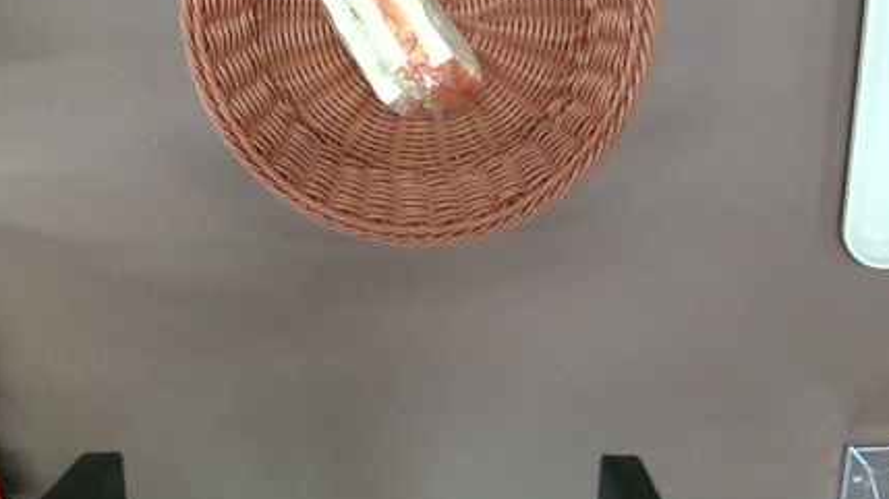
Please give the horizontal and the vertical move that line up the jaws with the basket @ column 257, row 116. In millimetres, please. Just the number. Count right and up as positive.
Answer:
(-98, 51)
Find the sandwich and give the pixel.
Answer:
column 386, row 5
